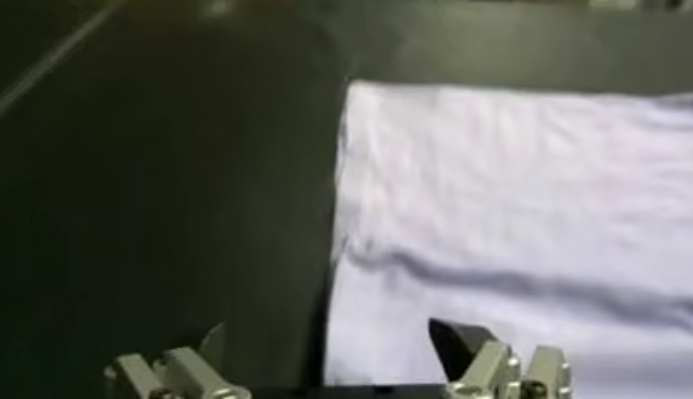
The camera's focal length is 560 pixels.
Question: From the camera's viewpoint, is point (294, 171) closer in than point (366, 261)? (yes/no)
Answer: no

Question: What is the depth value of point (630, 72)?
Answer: ~52.8 centimetres

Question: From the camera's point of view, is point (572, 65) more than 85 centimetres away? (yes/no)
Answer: no

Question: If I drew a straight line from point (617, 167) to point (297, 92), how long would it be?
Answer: ~25.3 centimetres

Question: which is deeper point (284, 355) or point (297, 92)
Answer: point (297, 92)

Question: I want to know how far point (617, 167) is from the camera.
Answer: ~40.3 centimetres

